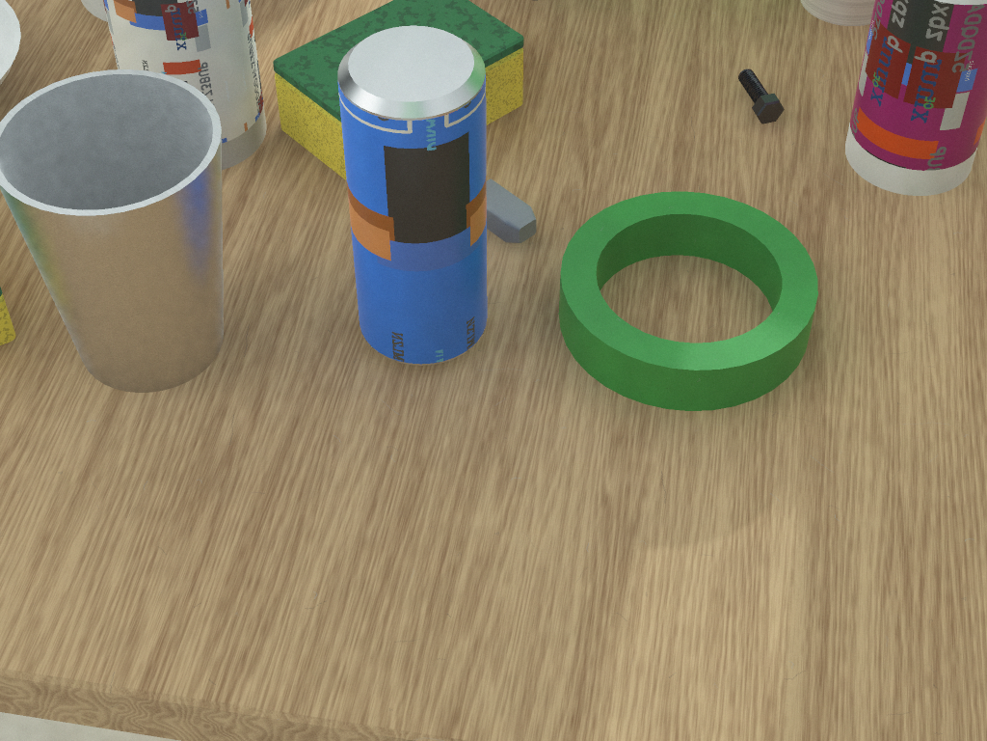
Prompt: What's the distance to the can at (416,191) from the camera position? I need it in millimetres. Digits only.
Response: 571

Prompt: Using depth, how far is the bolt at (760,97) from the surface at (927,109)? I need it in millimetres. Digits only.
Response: 90

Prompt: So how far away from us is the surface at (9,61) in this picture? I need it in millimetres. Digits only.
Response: 736

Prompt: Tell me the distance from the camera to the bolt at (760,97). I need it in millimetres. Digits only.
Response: 745

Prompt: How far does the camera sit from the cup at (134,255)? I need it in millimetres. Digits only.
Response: 568

